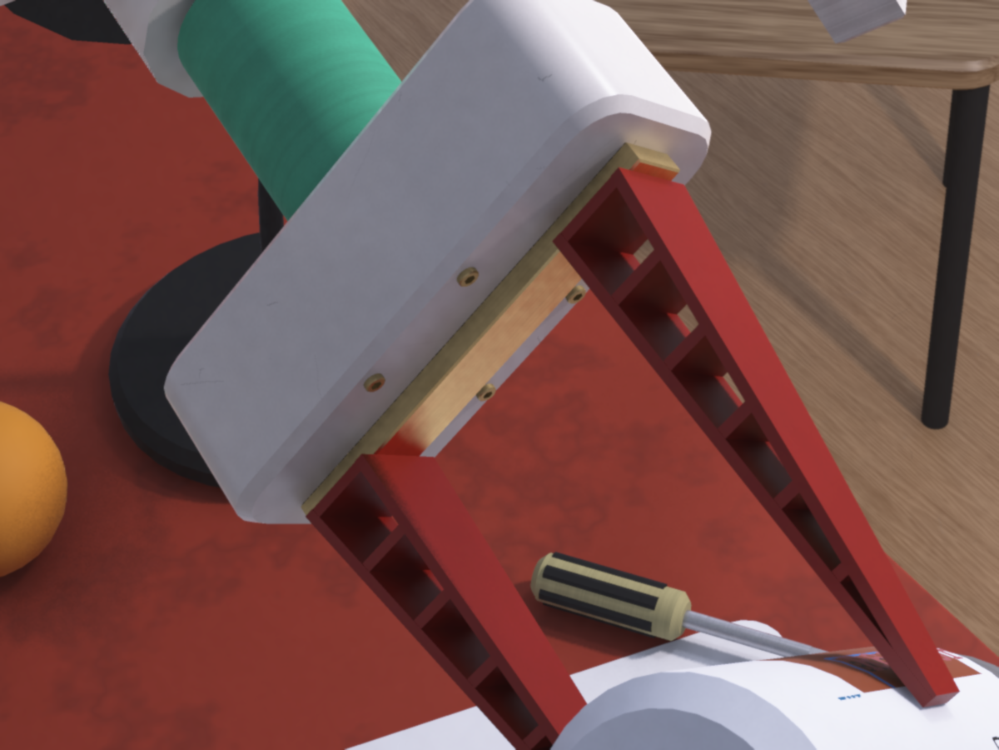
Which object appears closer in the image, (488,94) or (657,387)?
(488,94)

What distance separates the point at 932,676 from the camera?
1.245ft

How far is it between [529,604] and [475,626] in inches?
13.46

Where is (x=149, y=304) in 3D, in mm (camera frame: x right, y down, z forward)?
(-157, -32, 887)

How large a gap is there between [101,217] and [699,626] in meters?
0.39

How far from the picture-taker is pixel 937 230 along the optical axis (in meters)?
2.23

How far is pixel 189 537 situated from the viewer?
81.2 cm

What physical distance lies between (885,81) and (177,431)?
1.04 metres

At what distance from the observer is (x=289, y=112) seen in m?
0.46

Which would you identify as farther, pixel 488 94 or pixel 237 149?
pixel 237 149

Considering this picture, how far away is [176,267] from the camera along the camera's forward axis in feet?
2.96

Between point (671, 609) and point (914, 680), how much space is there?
14.42 inches

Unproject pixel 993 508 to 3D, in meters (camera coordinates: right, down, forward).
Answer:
(0.485, 0.131, 1.939)

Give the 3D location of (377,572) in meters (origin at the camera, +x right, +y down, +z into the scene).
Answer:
(-0.028, 0.045, 0.453)

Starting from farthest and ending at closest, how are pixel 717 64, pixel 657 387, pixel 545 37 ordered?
pixel 717 64 > pixel 657 387 > pixel 545 37

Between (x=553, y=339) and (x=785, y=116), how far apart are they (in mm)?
1581

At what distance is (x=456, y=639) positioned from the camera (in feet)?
1.47

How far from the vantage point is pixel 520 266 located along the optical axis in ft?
1.43

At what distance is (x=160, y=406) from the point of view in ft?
2.76

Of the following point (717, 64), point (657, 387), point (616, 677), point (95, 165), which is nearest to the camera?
point (616, 677)

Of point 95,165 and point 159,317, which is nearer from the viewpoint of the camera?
point 159,317

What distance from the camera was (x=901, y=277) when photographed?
218.1 centimetres
